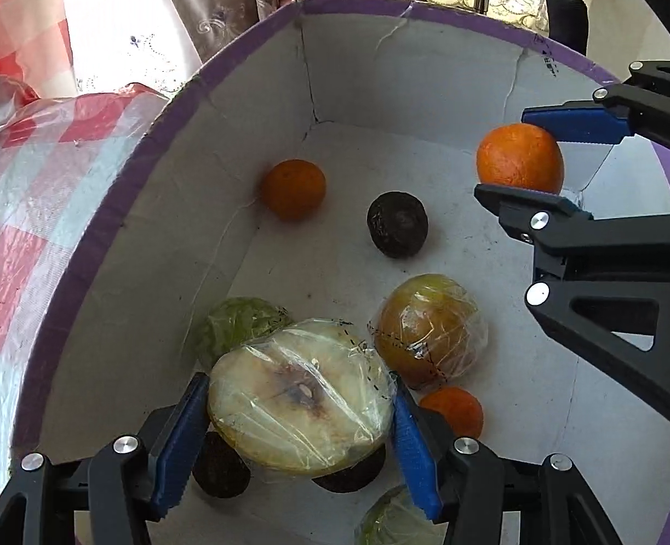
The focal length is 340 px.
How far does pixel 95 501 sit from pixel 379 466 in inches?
5.37

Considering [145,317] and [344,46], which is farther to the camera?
[344,46]

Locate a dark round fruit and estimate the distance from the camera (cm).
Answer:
[398, 223], 19.5 cm

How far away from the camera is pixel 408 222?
19.6 cm

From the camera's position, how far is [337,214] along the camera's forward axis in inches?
9.01

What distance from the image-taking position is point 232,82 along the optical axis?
15.5cm

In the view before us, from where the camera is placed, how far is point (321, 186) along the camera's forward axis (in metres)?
0.214

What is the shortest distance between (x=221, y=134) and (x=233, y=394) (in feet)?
0.434

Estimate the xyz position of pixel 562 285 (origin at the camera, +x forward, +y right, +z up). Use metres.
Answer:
(0.076, 0.062, -0.002)

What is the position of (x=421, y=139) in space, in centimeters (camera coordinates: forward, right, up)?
(25.3, 7.1, 10.7)

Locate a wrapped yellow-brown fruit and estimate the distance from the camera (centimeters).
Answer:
[428, 329], 16.2 centimeters

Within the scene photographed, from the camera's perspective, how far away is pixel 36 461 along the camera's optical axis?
1.94 inches

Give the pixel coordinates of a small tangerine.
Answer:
(453, 412)

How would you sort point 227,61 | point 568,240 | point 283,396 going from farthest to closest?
1. point 227,61
2. point 283,396
3. point 568,240

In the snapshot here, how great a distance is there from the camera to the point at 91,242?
10.2 cm

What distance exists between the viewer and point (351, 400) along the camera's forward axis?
0.335 ft

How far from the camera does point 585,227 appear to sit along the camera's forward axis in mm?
78

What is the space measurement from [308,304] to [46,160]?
183mm

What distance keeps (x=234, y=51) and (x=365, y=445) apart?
0.190 meters

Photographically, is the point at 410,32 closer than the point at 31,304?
No
